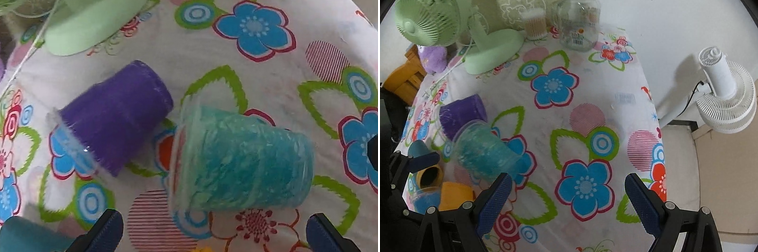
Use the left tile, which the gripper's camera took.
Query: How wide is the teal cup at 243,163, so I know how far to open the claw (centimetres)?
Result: About 5.5 cm across.
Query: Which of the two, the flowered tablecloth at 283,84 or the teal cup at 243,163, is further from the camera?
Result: The flowered tablecloth, I'd say.
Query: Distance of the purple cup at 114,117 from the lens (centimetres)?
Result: Around 13.1 cm.
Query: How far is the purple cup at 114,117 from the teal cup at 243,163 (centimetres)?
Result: It's about 8.6 cm.
